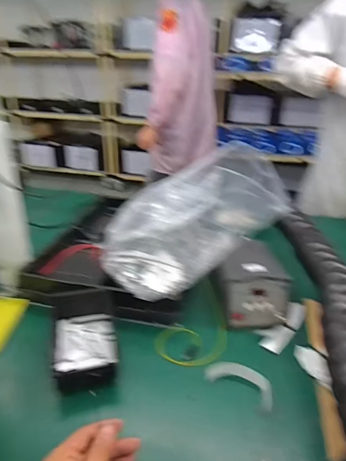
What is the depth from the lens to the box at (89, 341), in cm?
61.0
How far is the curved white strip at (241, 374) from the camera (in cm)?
56.7
